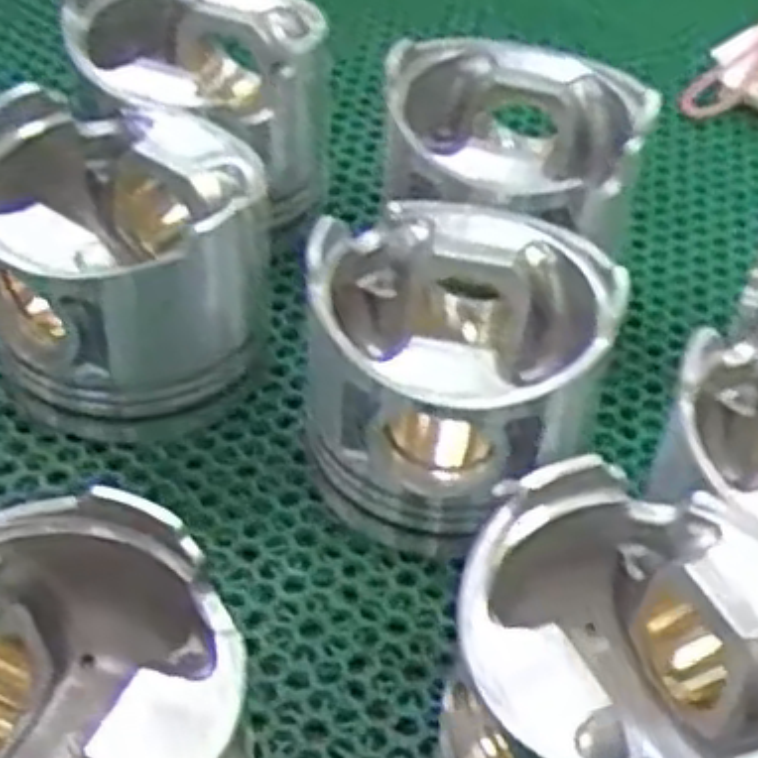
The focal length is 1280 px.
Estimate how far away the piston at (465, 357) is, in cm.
49.6
